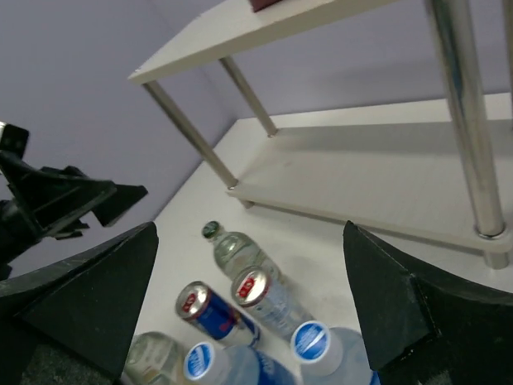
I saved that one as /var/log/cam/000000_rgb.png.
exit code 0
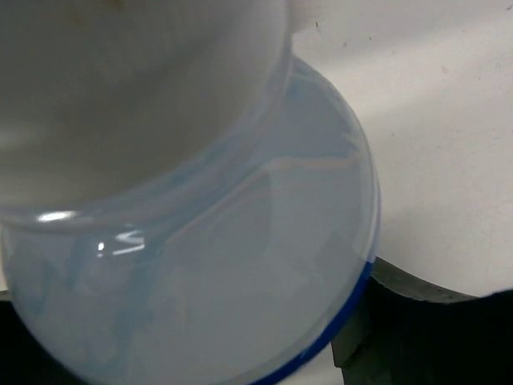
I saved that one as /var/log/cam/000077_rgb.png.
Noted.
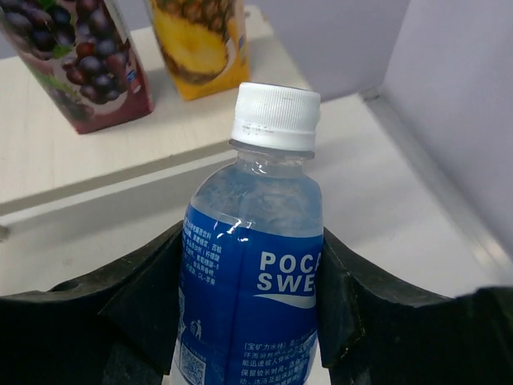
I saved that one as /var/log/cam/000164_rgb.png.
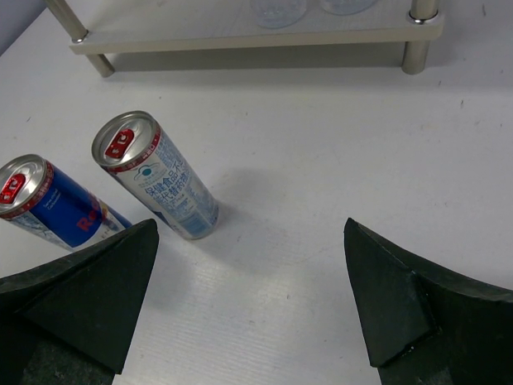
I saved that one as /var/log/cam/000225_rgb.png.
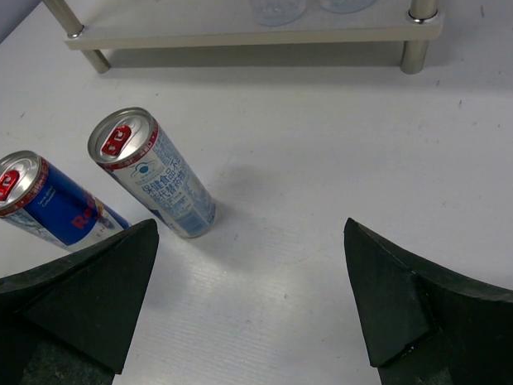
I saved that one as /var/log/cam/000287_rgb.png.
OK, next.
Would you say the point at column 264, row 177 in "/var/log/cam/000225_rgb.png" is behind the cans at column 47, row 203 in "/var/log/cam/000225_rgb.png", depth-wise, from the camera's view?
Yes.
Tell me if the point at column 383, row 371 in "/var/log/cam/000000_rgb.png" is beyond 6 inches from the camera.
No.
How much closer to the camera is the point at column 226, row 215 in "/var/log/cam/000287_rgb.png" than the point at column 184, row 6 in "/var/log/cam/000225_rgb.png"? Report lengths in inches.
4.6 inches.
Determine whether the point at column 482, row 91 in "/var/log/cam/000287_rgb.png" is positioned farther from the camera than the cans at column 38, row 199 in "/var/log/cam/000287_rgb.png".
Yes.
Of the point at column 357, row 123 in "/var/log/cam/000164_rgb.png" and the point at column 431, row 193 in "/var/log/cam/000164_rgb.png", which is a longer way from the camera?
The point at column 357, row 123 in "/var/log/cam/000164_rgb.png".
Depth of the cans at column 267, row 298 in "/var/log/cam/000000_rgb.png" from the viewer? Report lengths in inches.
14.5 inches.
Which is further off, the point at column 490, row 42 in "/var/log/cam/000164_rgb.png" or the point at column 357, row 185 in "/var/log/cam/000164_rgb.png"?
The point at column 357, row 185 in "/var/log/cam/000164_rgb.png".
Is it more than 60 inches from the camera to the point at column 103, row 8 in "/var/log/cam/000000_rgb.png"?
No.
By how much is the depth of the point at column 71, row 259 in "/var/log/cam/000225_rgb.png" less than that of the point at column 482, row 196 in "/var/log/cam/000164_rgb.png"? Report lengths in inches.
20.5 inches.
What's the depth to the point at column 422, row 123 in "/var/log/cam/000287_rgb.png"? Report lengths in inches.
13.1 inches.
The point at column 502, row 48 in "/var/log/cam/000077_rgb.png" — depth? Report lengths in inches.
9.1 inches.
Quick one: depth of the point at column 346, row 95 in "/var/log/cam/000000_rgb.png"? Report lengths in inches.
29.4 inches.
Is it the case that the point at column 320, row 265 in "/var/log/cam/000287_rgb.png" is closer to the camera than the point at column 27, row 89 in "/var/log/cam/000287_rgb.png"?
Yes.
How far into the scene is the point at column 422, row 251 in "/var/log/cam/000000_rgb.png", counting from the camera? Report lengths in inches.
17.1 inches.
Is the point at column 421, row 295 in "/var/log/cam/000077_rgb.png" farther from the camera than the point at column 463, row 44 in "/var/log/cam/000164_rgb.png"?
No.
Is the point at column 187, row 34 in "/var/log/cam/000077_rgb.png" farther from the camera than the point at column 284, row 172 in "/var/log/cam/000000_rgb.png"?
No.
